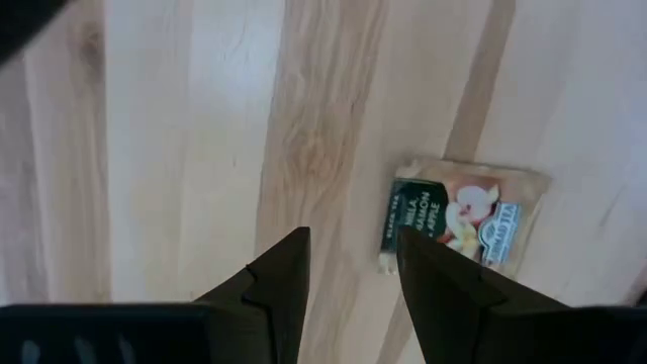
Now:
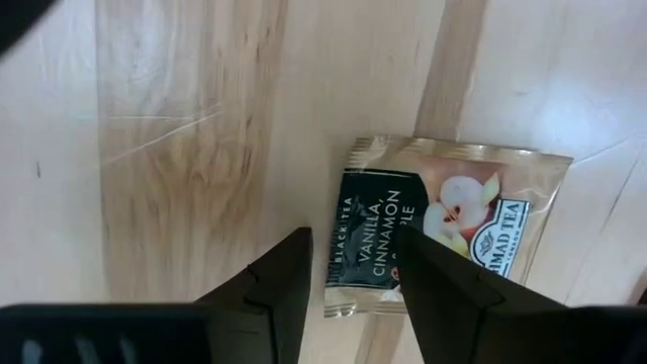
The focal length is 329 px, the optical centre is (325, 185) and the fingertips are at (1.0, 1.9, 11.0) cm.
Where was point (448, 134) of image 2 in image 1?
[468, 157]
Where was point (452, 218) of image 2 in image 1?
[465, 213]
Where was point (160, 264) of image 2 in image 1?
[285, 219]
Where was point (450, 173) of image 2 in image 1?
[464, 183]
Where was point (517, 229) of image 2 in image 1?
[512, 222]
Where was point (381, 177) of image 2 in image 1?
[417, 184]
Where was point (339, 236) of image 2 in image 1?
[390, 220]
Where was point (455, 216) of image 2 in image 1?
[467, 212]
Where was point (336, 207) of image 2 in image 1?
[389, 201]
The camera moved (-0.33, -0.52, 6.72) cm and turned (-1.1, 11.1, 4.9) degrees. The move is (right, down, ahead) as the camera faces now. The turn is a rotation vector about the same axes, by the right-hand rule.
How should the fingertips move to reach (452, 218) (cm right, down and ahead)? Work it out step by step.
In image 1: (465, 213)
Lens distortion: small
Corrected for the turn = (465, 213) rotated by (1.1, -11.1, -4.9) degrees = (396, 196)
Shift in x = 396 − 452 = -56 px
Pixels from centre = 396 − 325 = 71 px
Depth = (focal length × move right − pixels from centre × move ahead) / shift = (329 × (-0.33) − 71 × 6.72) / (-56) = (-108.57 − 477.12) / (-56) = -585.69 / (-56) = 10.5 cm
Right of the camera = (x − centre x) × depth / focal length = (452 − 325) × 10.5 / 329 = 4.1 cm
Down from the camera = (y − centre y) × depth / focal length = (218 − 185) × 10.5 / 329 = 1.1 cm
From the fingertips = (right, down, depth) − fingertips = (4.1, 1.1, 10.5) − (1.0, 1.9, 11.0) = (3.1, -0.8, -0.5) cm
Between the fingers? maybe
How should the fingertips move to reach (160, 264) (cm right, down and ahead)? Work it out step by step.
In image 1: (285, 219)
Lens distortion: small
Corrected for the turn = (285, 219) rotated by (1.1, -11.1, -4.9) degrees = (221, 220)
Shift in x = 221 − 160 = 61 px
Pixels from centre = 221 − 325 = -104 px
Depth = (focal length × move right − pixels from centre × move ahead) / shift = (329 × (-0.33) − (-104) × 6.72) / 61 = (-108.57 − (-698.88)) / 61 = 590.31 / 61 = 9.7 cm
Right of the camera = (x − centre x) × depth / focal length = (160 − 325) × 9.7 / 329 = -4.9 cm
Down from the camera = (y − centre y) × depth / focal length = (264 − 185) × 9.7 / 329 = 2.3 cm
From the fingertips = (right, down, depth) − fingertips = (-4.9, 2.3, 9.7) − (1.0, 1.9, 11.0) = (-5.9, 0.4, -1.3) cm
Between the fingers? no
